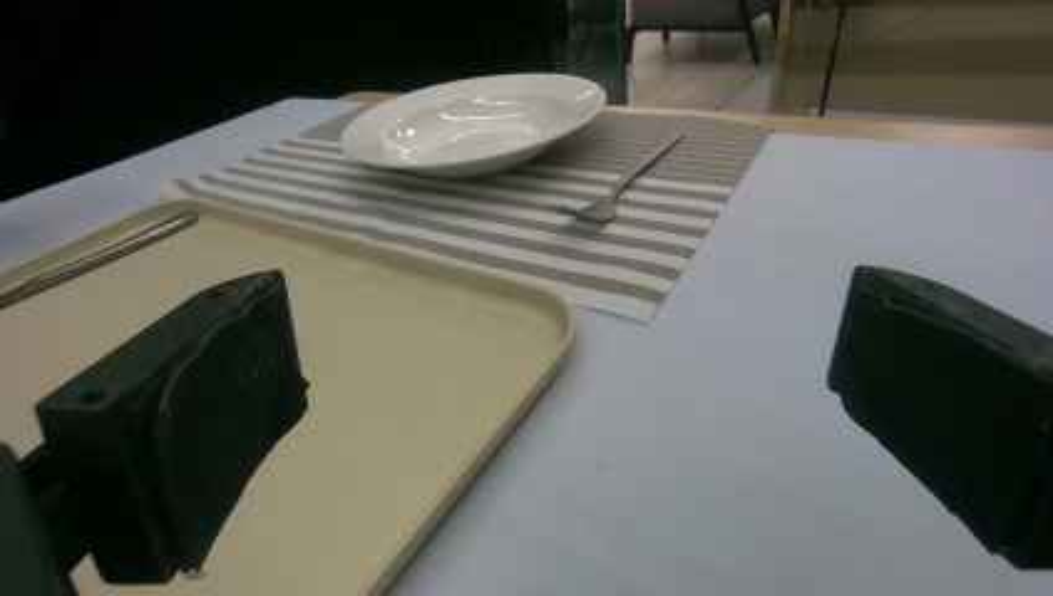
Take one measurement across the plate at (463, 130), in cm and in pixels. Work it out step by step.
Real size ≈ 19.6 cm
Edge pixels: (344, 146), (600, 109)
Size in pixels = √((600 - 344)² + (146 - 109)²) = 259 px
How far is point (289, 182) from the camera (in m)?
0.460
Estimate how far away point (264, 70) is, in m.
0.881
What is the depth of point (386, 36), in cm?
111.4
